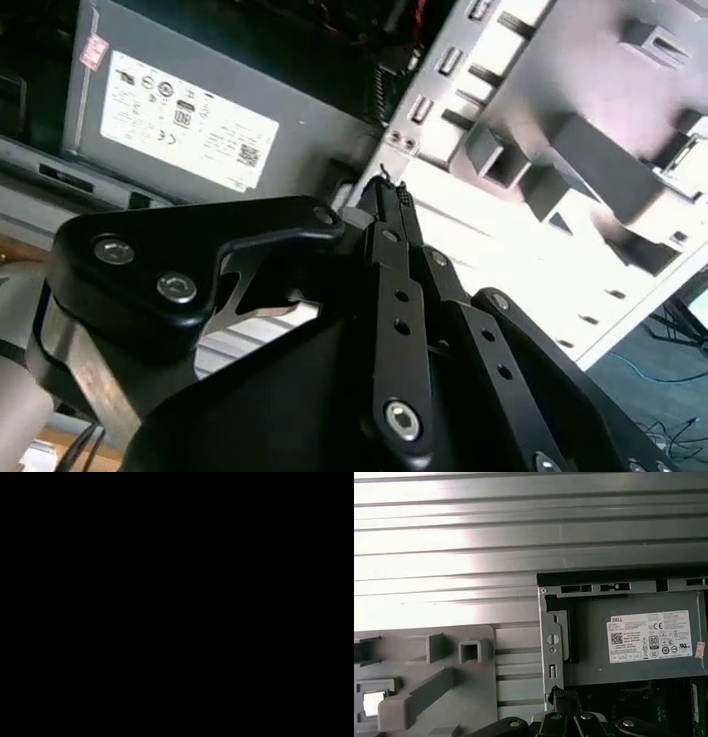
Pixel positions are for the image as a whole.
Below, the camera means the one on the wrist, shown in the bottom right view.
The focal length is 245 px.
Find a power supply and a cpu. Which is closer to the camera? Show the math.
Power supply: at (602, 655), depth ≈ 22.2 cm
Cpu: at (373, 699), depth ≈ 34.9 cm
Comparison: 22.2 < 34.9
Closer to the camera: power supply
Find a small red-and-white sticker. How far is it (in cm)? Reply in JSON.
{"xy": [699, 648], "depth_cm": 22.5}
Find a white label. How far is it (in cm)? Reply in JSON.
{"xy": [653, 635], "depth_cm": 22.4}
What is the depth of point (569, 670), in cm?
22.0
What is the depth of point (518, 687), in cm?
37.5
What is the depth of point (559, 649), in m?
0.206
